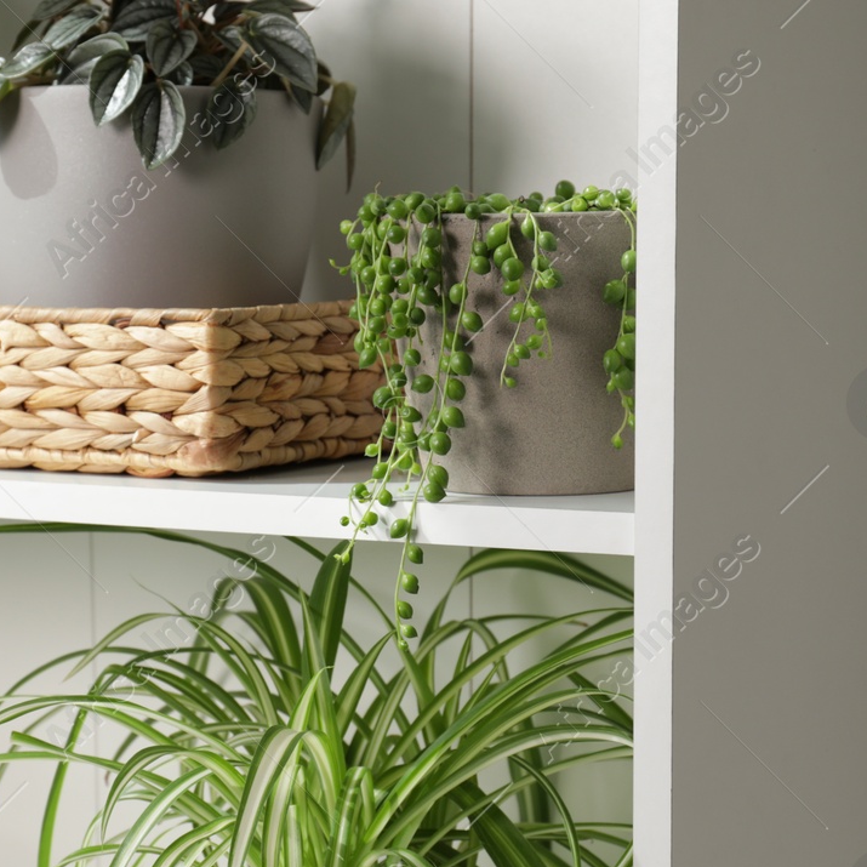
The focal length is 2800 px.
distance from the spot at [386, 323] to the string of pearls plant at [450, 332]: 0.03 meters
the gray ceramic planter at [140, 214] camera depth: 1.55 meters
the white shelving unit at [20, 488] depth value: 1.52 meters
